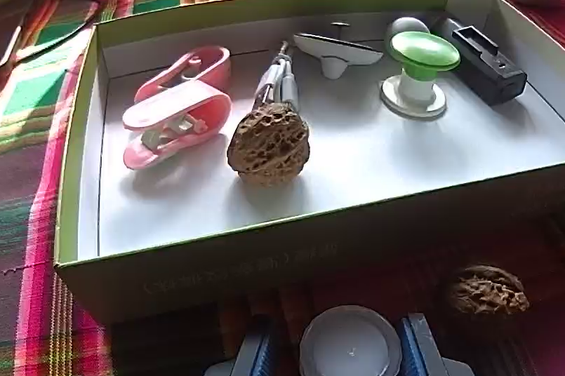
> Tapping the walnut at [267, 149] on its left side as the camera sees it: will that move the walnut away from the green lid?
No
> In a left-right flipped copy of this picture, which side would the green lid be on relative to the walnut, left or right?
Left
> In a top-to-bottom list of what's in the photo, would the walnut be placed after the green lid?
Yes
